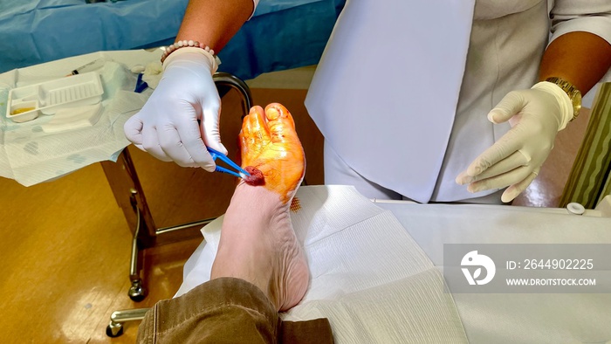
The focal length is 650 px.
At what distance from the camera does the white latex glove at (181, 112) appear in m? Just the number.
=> 0.770
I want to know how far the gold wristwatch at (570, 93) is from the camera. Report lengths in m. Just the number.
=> 0.769
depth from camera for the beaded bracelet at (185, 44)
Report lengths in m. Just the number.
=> 0.828
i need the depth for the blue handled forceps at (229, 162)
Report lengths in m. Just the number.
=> 0.814
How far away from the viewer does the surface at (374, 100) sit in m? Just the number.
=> 0.863
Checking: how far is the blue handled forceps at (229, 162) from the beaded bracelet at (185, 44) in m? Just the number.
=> 0.161
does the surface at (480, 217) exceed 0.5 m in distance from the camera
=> Yes.
